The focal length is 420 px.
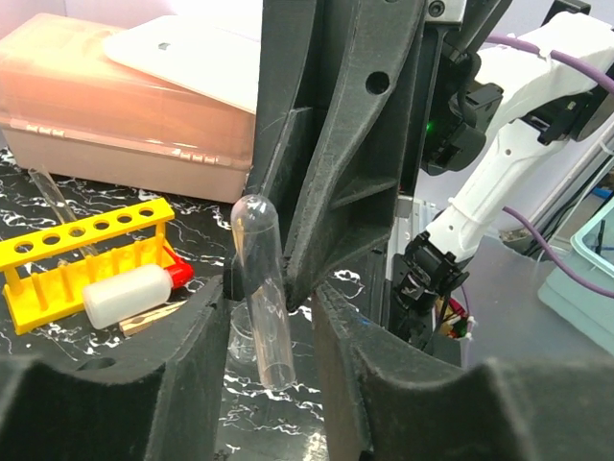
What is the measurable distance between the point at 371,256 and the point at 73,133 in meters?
0.546

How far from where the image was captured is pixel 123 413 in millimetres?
47

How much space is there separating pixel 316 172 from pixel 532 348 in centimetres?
71.4

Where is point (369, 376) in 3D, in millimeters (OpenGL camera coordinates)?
(10, -23, -66)

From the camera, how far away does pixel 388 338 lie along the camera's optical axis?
91 millimetres

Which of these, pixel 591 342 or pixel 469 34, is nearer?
pixel 469 34

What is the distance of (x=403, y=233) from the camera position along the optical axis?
0.838m

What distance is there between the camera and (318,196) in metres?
0.129

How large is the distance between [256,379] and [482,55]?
440 millimetres

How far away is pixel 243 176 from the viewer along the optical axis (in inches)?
28.08

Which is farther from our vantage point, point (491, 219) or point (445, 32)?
point (491, 219)

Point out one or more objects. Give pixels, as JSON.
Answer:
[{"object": "green light", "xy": [430, 127]}]

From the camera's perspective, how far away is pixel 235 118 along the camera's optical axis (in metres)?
0.635

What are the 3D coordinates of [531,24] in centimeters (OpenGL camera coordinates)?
(34.3, 31.6, -66.2)

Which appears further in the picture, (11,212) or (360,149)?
(11,212)

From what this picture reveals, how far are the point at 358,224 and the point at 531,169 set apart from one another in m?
0.418

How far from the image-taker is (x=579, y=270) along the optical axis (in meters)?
0.708

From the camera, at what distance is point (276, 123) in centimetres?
14.4
